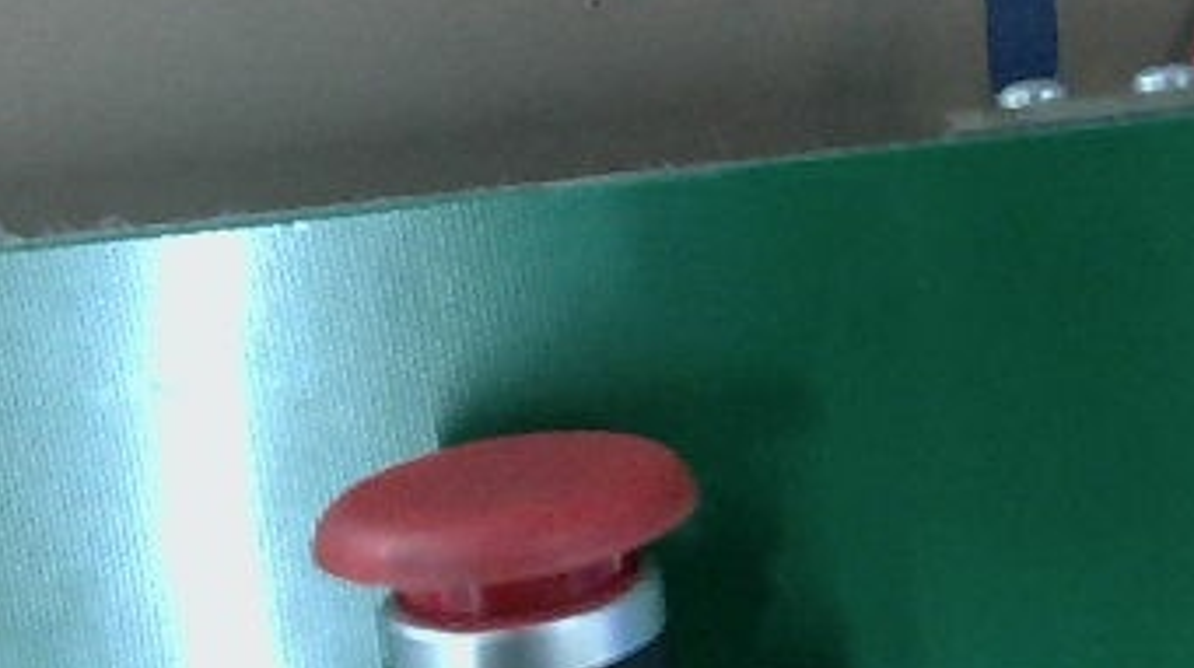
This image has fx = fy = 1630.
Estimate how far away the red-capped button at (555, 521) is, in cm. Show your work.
Actual size ≈ 3.8 cm
Endpoints: (321, 561), (694, 499)
Size in pixels = √((694 − 321)² + (561 − 499)²) = 378 px
Distance = focal length × actual size ÷ size in pixels = 1630 × 3.8 ÷ 378 = 16.4 cm
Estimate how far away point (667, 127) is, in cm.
24.9
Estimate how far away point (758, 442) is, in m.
0.183
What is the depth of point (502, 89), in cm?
25.3
